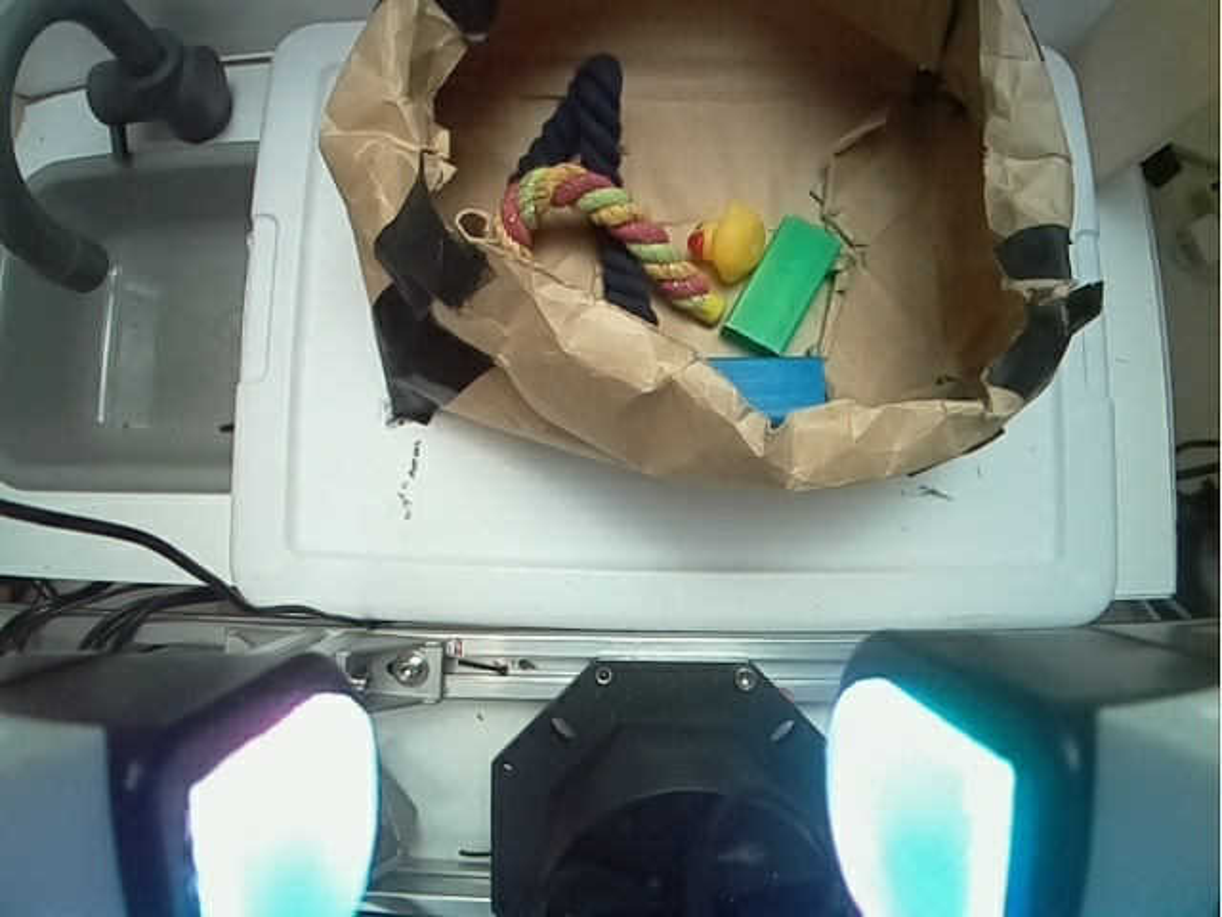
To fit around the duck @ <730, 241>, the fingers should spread 0.03 m.
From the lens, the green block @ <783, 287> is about 0.28 m away.
